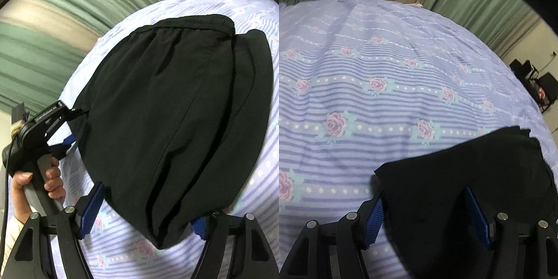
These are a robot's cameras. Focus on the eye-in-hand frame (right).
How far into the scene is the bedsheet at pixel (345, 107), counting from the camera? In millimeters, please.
117

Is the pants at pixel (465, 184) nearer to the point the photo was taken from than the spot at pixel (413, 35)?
yes

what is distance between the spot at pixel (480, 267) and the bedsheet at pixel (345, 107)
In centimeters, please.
18.4

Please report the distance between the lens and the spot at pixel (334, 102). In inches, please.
4.5

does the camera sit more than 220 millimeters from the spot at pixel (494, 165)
no

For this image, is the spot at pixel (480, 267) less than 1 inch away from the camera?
no

